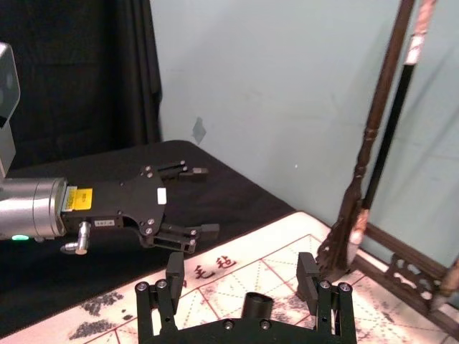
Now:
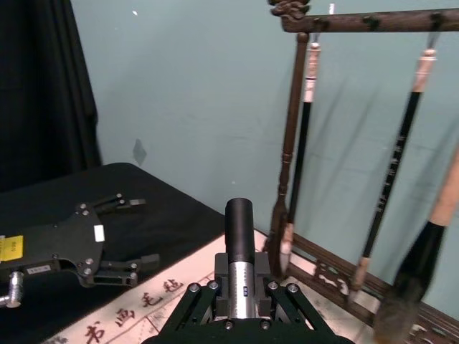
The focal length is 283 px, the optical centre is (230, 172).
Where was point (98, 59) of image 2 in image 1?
[167, 36]
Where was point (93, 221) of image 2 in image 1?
[157, 183]
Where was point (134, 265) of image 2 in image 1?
[194, 232]
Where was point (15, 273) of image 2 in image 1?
[84, 222]
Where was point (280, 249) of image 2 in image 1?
[348, 238]
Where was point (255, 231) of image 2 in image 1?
[316, 219]
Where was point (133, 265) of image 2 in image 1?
[193, 232]
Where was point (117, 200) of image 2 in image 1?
[180, 167]
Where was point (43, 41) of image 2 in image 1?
[119, 19]
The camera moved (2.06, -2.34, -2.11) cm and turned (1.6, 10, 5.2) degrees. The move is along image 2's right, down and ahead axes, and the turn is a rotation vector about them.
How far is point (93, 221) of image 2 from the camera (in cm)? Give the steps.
Same point in image 1: (157, 183)
Lens distortion: small
Without the rotation = (157, 183) rotated by (-1.6, -10, -5.2) degrees = (103, 201)
Shift in y = 201 - 221 = -20 px
Pixels from centre = 201 - 172 = 29 px
Depth = (focal length * move down - pixels from centre * move ahead) / shift = (283 * (-2.34) - 29 * (-2.11)) / (-20) = (-662.22 - (-61.19)) / (-20) = -601.03 / (-20) = 30.1 cm
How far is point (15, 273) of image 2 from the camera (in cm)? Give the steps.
Same point in image 1: (84, 222)
Lens distortion: small
Without the rotation = (84, 222) rotated by (-1.6, -10, -5.2) degrees = (20, 254)
Shift in y = 254 - 273 = -19 px
Pixels from centre = 254 - 172 = 82 px
Depth = (focal length * move down - pixels from centre * move ahead) / shift = (283 * (-2.34) - 82 * (-2.11)) / (-19) = (-662.22 - (-173.02)) / (-19) = -489.2 / (-19) = 25.7 cm
